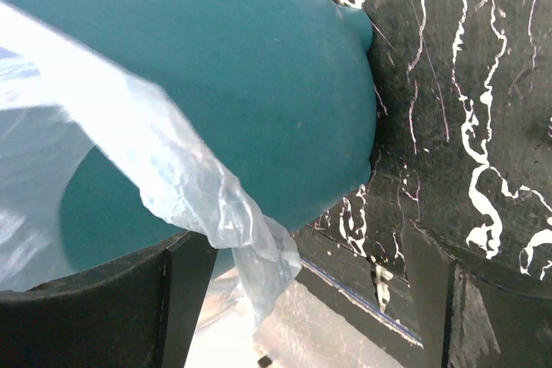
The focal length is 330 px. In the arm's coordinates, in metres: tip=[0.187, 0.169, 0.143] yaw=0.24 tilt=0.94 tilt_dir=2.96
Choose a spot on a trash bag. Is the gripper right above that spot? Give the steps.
Trash bag: pixel (77, 105)
Spot straight below the gripper: (308, 226)
Offset right in the image ≈ -0.039 m
Offset up in the image ≈ 0.058 m
Image right, in the arm's axes = (cos(yaw), sin(yaw)) = (cos(0.24), sin(0.24)) = (0.971, 0.238)
Image up, in the arm's axes = (-sin(yaw), cos(yaw)) = (-0.238, 0.971)
Move = offset right × image right + offset up × image up = -0.039 × (0.971, 0.238) + 0.058 × (-0.238, 0.971) = (-0.052, 0.047) m
Goal = tip + move = (0.187, 0.169) + (-0.052, 0.047) = (0.135, 0.216) m
Distance to move = √((-0.052)² + 0.047²) = 0.070 m
Lined up (within 0.02 m)? 0.070 ≥ 0.02, so no
